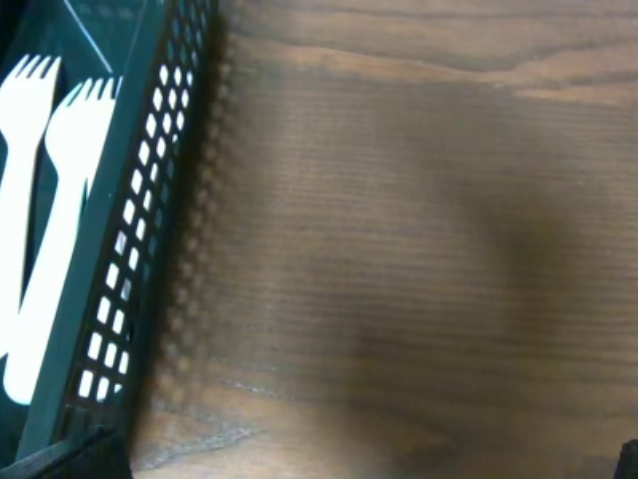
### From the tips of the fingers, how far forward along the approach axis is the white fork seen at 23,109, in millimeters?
188 millimeters

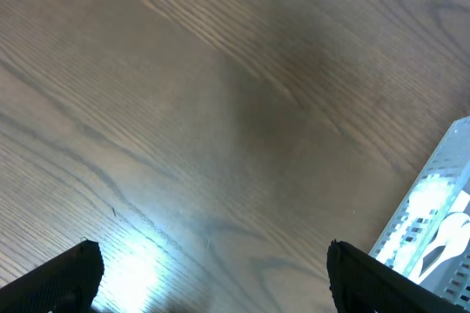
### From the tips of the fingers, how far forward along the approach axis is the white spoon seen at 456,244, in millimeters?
213 millimeters

